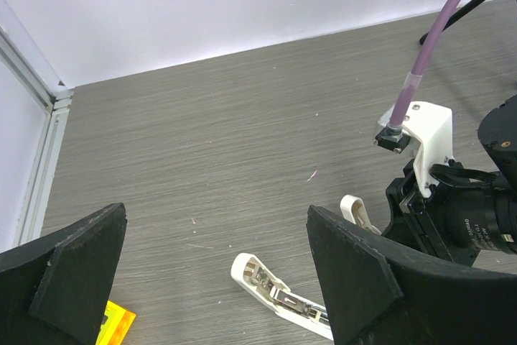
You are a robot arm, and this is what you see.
forward distance from fingertips along the gripper's axis to the small yellow block @ (118, 318)	20 mm
